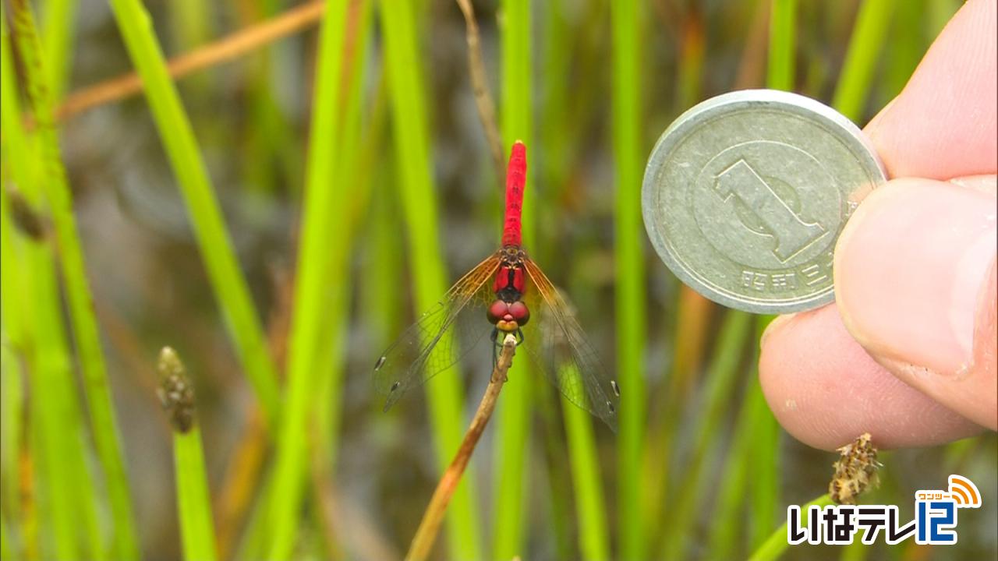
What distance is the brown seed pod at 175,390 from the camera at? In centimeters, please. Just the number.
11.6
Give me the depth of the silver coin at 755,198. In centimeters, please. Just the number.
12.2
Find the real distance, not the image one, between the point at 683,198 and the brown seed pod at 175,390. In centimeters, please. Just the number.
4.5
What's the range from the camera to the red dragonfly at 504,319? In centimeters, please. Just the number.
12.3
